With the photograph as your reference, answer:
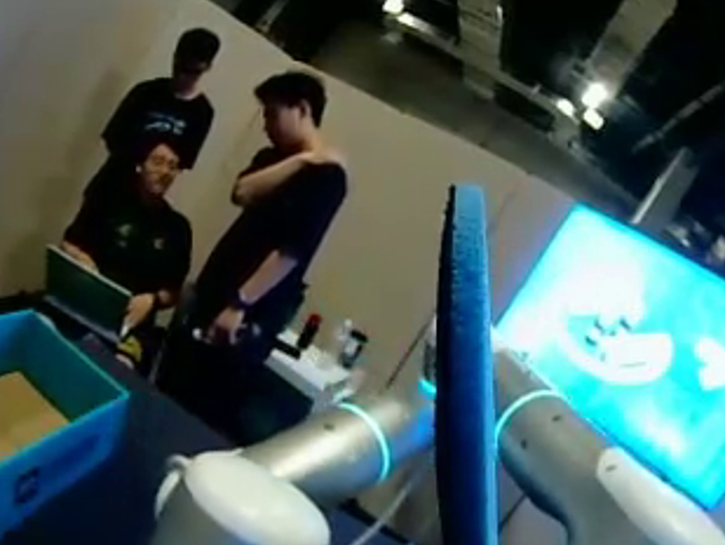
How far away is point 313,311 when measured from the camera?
2.441 m

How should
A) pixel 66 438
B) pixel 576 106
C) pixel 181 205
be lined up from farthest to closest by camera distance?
1. pixel 576 106
2. pixel 181 205
3. pixel 66 438

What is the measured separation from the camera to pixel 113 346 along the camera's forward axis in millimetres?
1570

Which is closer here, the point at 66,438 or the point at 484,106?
the point at 66,438

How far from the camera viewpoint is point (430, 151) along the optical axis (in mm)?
2373

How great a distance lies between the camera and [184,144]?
84.60 inches

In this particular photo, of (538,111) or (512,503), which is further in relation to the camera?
(538,111)

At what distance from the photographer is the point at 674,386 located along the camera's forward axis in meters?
1.311

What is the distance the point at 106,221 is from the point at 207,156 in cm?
90.8

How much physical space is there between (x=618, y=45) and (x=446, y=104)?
2.665m

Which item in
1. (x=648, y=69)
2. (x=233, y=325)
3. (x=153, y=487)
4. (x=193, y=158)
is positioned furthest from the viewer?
(x=648, y=69)

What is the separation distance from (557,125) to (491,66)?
116.7 cm

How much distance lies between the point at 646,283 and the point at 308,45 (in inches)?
237.47

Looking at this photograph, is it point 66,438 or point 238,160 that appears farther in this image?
point 238,160

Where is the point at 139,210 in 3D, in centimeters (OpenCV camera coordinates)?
(-95.6, -29.7, 196.0)

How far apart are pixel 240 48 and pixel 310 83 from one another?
3.718 feet

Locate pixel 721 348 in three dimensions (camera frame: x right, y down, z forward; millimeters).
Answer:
(1096, 198, 1229)

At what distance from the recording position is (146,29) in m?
2.117

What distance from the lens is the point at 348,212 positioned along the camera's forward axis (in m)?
2.466

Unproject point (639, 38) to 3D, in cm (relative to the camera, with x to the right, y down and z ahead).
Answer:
(235.8, -234.4, 377.9)

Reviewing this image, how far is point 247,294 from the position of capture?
161.3 centimetres

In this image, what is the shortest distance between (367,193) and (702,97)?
3645 mm

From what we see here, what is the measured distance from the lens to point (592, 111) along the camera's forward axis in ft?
17.583
